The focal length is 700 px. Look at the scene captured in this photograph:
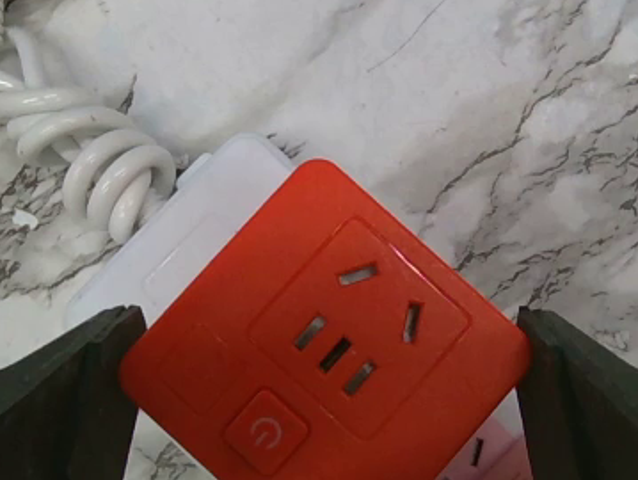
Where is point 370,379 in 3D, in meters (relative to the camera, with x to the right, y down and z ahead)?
(0.010, 0.026, 0.132)

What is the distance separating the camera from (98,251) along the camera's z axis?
23.0 centimetres

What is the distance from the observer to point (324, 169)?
0.450ft

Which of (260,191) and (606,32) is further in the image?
(606,32)

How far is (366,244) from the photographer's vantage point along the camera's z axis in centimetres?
13.5

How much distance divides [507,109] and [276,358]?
126 millimetres

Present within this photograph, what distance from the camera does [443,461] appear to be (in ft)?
0.426

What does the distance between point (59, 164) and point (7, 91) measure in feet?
0.092

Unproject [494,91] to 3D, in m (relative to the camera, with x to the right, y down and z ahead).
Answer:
(0.056, -0.047, 0.218)

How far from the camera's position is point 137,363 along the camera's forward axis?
0.134 meters

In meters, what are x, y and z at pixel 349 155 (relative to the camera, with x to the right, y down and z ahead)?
(0.010, -0.027, 0.223)

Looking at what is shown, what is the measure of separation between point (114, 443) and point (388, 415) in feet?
0.171

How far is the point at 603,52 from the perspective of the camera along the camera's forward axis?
21.5 cm

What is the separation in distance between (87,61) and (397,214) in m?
0.113

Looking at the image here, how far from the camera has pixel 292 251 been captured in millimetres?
135

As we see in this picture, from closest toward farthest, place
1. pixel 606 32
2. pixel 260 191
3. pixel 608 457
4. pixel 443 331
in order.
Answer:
pixel 608 457
pixel 443 331
pixel 260 191
pixel 606 32

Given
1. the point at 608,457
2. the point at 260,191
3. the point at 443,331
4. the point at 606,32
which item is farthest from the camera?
the point at 606,32

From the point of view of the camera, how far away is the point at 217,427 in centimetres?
13.2

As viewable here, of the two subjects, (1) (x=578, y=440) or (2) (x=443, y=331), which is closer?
(1) (x=578, y=440)

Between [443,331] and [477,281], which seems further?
[477,281]

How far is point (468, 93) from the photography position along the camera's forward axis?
21.9 cm

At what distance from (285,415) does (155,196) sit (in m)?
0.110
